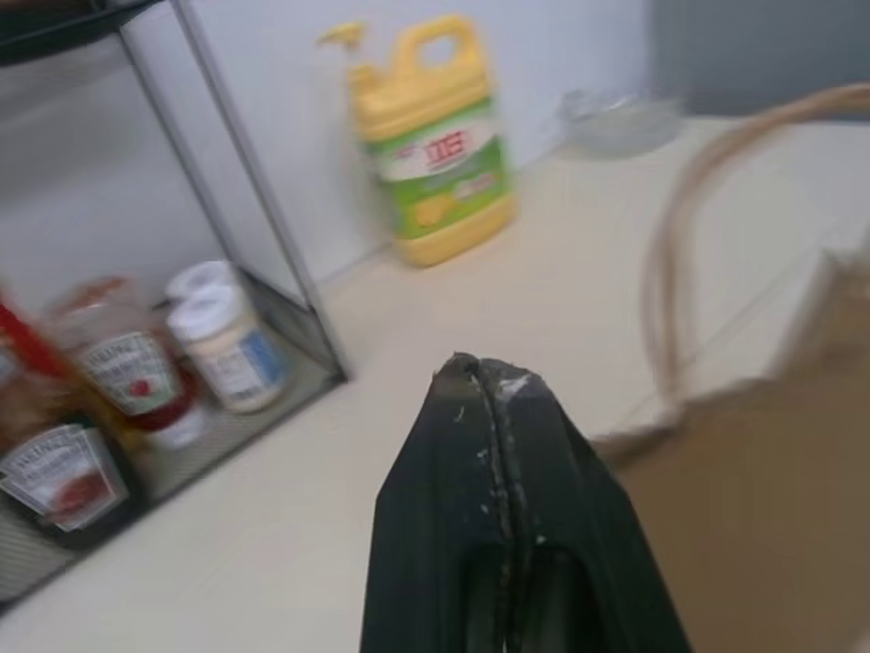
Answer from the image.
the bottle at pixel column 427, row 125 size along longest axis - 8.6 inches
